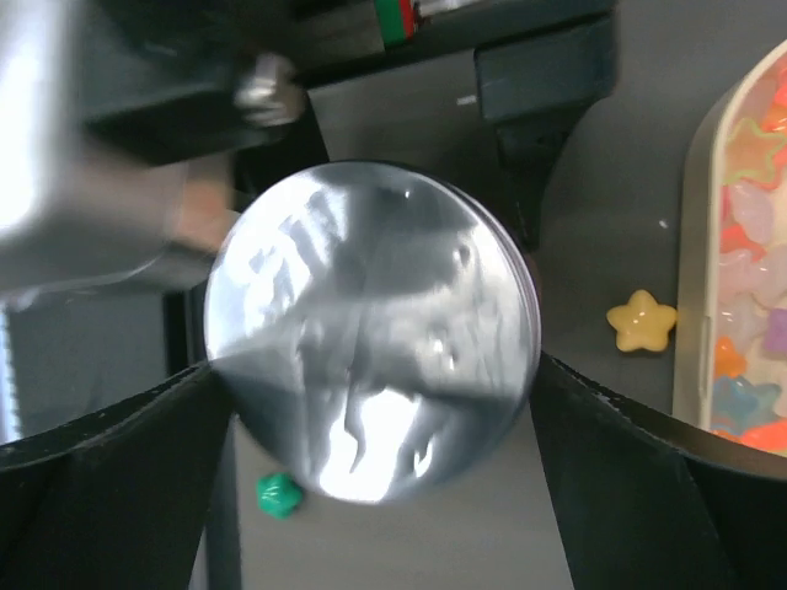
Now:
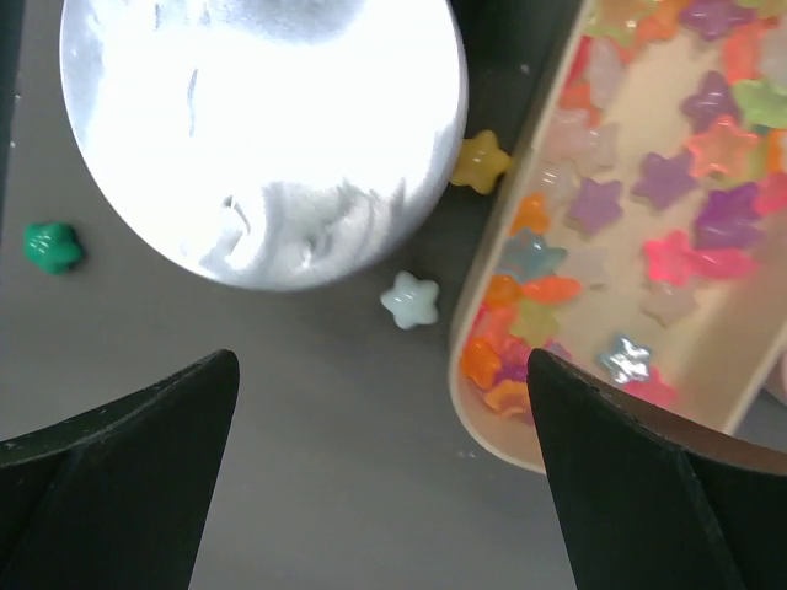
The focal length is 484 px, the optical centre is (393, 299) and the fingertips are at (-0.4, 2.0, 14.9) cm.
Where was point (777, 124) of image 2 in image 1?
out of view
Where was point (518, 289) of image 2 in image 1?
[738, 442]
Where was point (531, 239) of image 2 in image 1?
[732, 385]
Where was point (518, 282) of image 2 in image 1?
[733, 434]
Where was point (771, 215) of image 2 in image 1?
out of view
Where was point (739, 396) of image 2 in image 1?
out of view
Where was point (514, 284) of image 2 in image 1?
[730, 437]
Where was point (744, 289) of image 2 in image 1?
out of view
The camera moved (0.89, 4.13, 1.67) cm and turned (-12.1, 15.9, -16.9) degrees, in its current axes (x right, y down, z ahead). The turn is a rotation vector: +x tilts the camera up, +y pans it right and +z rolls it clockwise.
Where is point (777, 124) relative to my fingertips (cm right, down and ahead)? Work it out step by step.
Match in image 1: out of view, so can't triangulate
Estimated depth ≈ 15.5 cm
Right of the camera ≈ 12.5 cm
Down from the camera ≈ -5.7 cm
From the fingertips = (right, down, depth) - fingertips = (12.5, -5.7, 15.5) - (-0.4, 2.0, 14.9) = (12.9, -7.7, 0.6) cm
If I closed now, would that point be between the fingertips? no
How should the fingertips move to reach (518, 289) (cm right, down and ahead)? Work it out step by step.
Match in image 1: (738, 442)
Lens distortion: small
Corrected for the turn = (738, 442) rotated by (12.1, -15.9, 16.9) degrees = (524, 385)
Disparity in y = 385 - 289 = 96 px
Pixels from centre = 385 - 299 = 86 px
Depth = (focal length × move down - pixels from centre × move ahead) / disparity = (484 × 4.13 - 86 × 1.67) / 96 = (1998.92 - 143.62) / 96 = 1855.3 / 96 = 19.3 cm
Right of the camera = (x - centre x) × depth / focal length = (518 - 393) × 19.3 / 484 = 5.0 cm
Down from the camera = (y - centre y) × depth / focal length = (289 - 299) × 19.3 / 484 = -0.4 cm
From the fingertips = (right, down, depth) - fingertips = (5.0, -0.4, 19.3) - (-0.4, 2.0, 14.9) = (5.4, -2.4, 4.4) cm
If I closed now, would that point be between the fingertips? no
